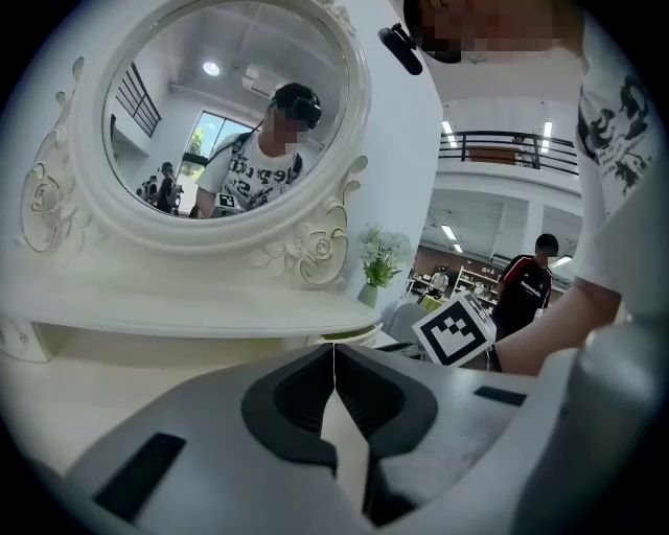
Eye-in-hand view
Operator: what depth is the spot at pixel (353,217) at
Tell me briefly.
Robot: Its depth is about 15.3 inches.
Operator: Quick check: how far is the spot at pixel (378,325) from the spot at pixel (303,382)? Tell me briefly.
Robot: Roughly 11.0 inches.
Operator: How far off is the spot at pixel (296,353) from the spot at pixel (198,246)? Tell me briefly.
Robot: 8.4 inches or so.
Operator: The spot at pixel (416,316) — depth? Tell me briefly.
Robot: The camera is 29.0 inches from the spot at pixel (416,316).
